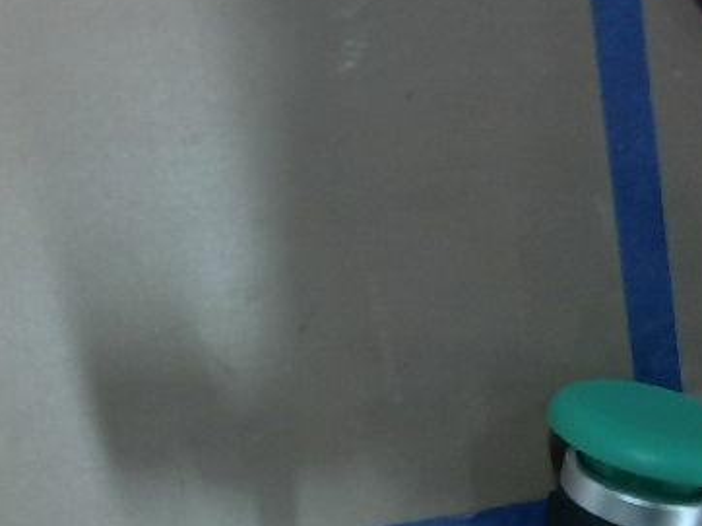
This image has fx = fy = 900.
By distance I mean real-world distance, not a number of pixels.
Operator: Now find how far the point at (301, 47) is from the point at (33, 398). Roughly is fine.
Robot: 9cm.
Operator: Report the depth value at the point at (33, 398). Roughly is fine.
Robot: 18cm.
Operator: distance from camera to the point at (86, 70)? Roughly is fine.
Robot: 17cm.
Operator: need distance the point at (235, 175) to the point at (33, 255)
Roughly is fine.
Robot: 4cm.
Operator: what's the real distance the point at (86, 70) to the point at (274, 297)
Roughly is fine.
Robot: 5cm.
